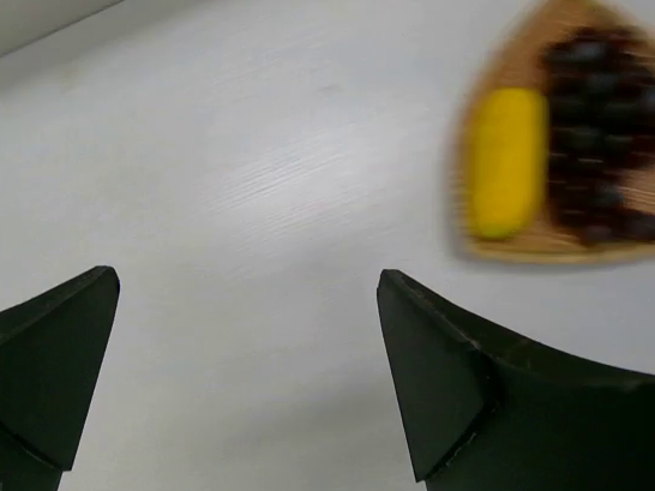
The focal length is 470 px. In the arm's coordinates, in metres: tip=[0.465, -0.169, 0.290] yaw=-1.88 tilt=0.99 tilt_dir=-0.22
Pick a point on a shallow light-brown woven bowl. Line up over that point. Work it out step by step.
Shallow light-brown woven bowl: pixel (571, 7)
Where the gripper would land: (302, 275)
Error right in the picture ≈ 0.219 m
Error up in the picture ≈ 0.211 m
Picture right, in the arm's axes = (cos(yaw), sin(yaw)) = (cos(-1.88), sin(-1.88)) = (-0.304, -0.953)
Picture up, in the arm's axes = (-sin(yaw), cos(yaw)) = (0.953, -0.304)
Move = error right · picture right + error up · picture up = 0.219 · (-0.304, -0.953) + 0.211 · (0.953, -0.304) = (0.135, -0.273) m
New position = tip + move = (0.465, -0.169) + (0.135, -0.273) = (0.600, -0.442) m
Length of the move = √(0.135² + (-0.273)²) = 0.305 m
Already lined up (within 0.02 m)? 0.305 ≥ 0.02, so no
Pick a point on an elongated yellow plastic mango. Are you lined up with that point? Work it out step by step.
Elongated yellow plastic mango: pixel (509, 139)
Where the gripper would land: (302, 275)
Error right in the picture ≈ 0.161 m
Error up in the picture ≈ 0.102 m
Picture right, in the arm's axes = (cos(yaw), sin(yaw)) = (cos(-1.88), sin(-1.88)) = (-0.304, -0.953)
Picture up, in the arm's axes = (-sin(yaw), cos(yaw)) = (0.953, -0.304)
Move = error right · picture right + error up · picture up = 0.161 · (-0.304, -0.953) + 0.102 · (0.953, -0.304) = (0.048, -0.184) m
New position = tip + move = (0.465, -0.169) + (0.048, -0.184) = (0.513, -0.353) m
Length of the move = √(0.048² + (-0.184)²) = 0.190 m
Lined up (within 0.02 m)? 0.190 ≥ 0.02, so no
